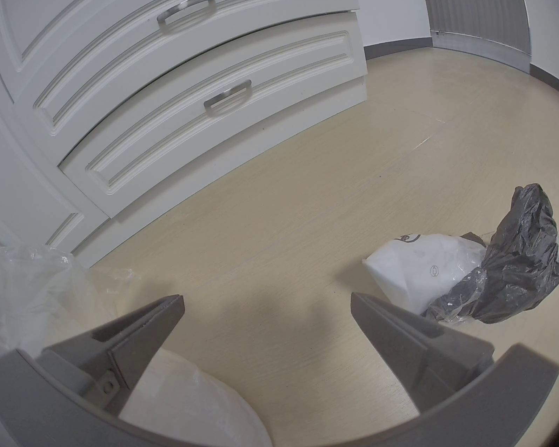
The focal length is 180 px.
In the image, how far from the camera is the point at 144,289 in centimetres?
28.3

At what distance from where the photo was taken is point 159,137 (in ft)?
0.97

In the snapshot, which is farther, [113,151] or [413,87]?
[413,87]

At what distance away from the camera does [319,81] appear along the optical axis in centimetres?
35.8

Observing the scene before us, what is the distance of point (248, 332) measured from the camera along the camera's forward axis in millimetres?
200

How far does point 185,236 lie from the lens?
1.116 ft

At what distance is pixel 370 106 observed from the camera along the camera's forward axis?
0.44 m

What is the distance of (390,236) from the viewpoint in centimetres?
21.4

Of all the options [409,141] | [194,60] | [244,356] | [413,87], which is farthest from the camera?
[413,87]

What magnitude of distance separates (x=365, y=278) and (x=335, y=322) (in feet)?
0.19

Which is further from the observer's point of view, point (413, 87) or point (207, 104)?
point (413, 87)

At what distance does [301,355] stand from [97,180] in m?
0.49

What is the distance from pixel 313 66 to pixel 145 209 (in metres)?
0.54

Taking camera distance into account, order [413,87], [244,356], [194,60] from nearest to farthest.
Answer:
[244,356], [194,60], [413,87]

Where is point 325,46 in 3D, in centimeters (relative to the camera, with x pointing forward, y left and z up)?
(30.5, -11.9, 40.6)

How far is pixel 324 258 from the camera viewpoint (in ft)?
0.75

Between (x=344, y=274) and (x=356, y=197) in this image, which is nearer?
(x=344, y=274)

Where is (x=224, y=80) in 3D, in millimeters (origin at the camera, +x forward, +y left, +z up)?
(283, 105, 279)

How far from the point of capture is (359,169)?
30.0 cm

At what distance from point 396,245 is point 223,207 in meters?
0.31

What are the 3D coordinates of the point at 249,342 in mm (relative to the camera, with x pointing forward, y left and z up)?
(192, 32, -140)

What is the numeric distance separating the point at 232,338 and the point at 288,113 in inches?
18.00

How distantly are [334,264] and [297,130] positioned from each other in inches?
14.39
